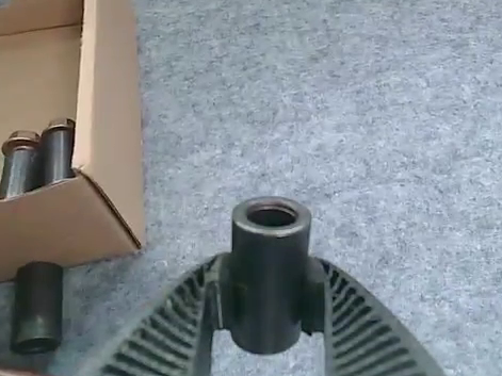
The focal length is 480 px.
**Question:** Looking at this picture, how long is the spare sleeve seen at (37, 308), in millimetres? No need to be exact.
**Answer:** approximately 36 mm

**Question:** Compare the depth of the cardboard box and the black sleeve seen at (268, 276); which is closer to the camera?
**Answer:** the black sleeve

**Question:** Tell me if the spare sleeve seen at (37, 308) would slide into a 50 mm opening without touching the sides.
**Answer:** yes

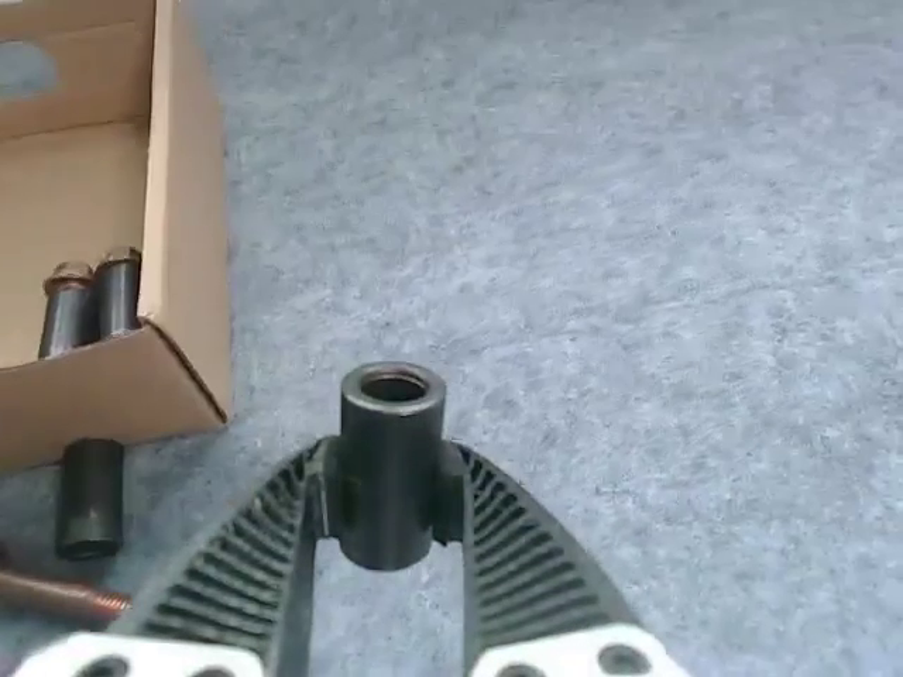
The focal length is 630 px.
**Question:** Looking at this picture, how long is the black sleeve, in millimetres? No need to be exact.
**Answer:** approximately 39 mm

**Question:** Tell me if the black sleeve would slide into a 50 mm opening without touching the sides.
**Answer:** yes

